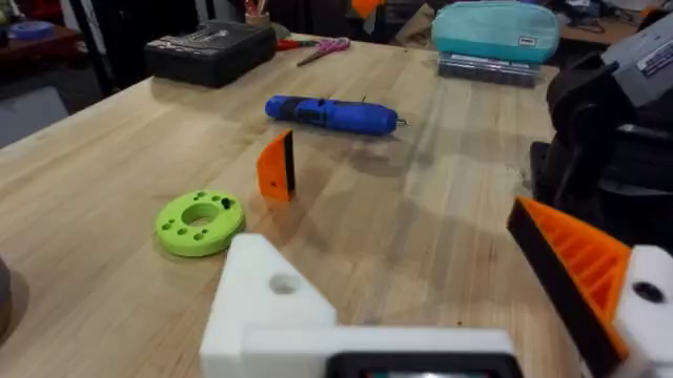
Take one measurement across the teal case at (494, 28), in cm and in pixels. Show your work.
Physical span: about 23.3 cm
Edge pixels: (434, 21), (559, 36)
Span in pixels = sqrt((559 - 434)^2 + (36 - 21)^2) = 126 px
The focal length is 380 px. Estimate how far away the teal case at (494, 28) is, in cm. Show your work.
Distance from the camera = focal length * physical span / span in pixels = 380 * 23.3 / 126 = 70.3 cm
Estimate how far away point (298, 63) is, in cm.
81.9
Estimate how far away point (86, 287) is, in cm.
35.0
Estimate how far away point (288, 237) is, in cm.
40.3
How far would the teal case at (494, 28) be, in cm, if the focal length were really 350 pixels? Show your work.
Distance from the camera = focal length * physical span / span in pixels = 350 * 23.3 / 126 = 64.7 cm
